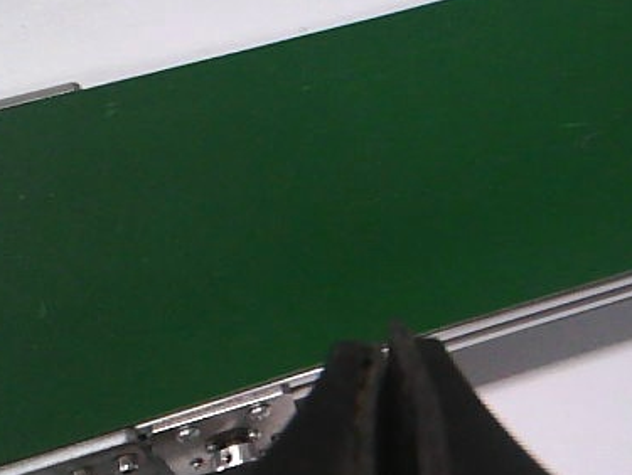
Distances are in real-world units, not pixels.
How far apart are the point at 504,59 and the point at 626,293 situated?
111mm

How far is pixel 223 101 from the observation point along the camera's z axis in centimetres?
34.6

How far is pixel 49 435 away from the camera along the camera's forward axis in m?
0.28

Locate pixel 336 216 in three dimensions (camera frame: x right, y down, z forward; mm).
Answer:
(8, -8, 314)

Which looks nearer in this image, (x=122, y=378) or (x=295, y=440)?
(x=295, y=440)

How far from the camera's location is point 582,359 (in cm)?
34.9

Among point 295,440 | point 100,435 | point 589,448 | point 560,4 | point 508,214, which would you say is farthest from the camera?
point 560,4

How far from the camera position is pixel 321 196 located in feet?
1.05

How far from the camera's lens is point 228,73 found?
0.35 meters

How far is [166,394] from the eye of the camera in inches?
11.24

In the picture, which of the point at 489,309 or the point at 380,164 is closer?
the point at 489,309

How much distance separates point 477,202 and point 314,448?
23.4 cm

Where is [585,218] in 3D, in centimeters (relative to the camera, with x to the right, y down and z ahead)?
(10.1, -0.7, 30.3)

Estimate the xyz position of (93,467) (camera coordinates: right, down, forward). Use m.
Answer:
(-0.072, 0.075, 0.283)

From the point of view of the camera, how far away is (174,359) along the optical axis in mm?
292

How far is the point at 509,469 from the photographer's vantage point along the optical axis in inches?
3.22

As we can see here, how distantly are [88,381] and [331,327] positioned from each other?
0.08 m

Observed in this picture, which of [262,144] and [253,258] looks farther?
[262,144]

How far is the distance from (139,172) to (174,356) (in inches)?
3.15

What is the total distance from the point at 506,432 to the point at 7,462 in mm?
230

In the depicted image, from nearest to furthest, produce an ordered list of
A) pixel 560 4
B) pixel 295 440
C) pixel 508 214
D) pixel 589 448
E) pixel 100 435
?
pixel 295 440 < pixel 100 435 < pixel 508 214 < pixel 589 448 < pixel 560 4

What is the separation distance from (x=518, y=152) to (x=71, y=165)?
0.18 m

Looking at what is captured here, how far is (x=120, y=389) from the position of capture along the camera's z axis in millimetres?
288
